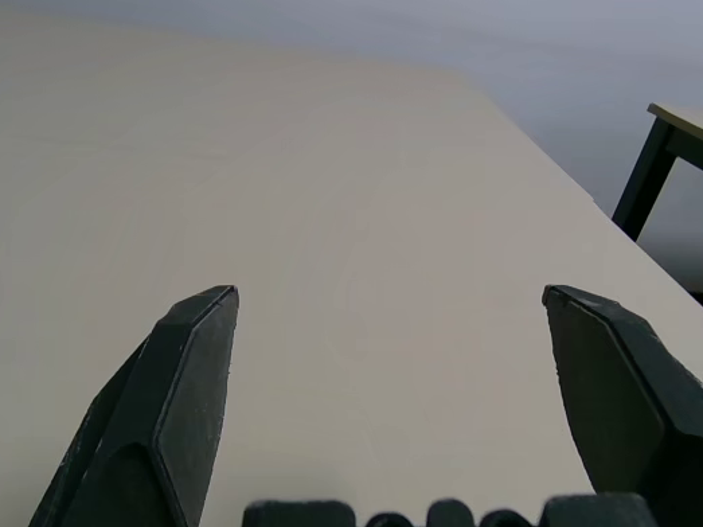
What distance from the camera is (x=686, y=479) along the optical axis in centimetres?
7.8

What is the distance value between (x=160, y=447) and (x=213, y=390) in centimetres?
2.7

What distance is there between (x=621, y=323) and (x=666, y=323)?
0.736 ft

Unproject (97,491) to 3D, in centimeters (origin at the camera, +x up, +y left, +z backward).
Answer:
(-3.0, 3.3, -6.9)

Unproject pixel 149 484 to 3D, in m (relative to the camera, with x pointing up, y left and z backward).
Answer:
(-0.033, 0.030, -0.079)

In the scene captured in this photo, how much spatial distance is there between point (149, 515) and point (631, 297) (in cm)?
29.7

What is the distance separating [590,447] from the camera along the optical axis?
10.0 centimetres

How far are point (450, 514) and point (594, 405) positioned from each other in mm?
51

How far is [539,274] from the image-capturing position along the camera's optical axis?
0.312m

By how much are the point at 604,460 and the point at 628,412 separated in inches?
0.48

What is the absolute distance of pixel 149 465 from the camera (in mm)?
76

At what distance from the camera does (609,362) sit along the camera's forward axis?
3.76 inches

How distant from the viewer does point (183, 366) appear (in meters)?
0.090

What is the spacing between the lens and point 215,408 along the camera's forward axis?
10.5 cm

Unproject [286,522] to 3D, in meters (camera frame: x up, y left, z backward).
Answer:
(-0.030, 0.007, -0.061)

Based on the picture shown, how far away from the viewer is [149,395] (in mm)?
83

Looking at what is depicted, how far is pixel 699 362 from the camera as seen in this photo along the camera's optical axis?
25.9 cm
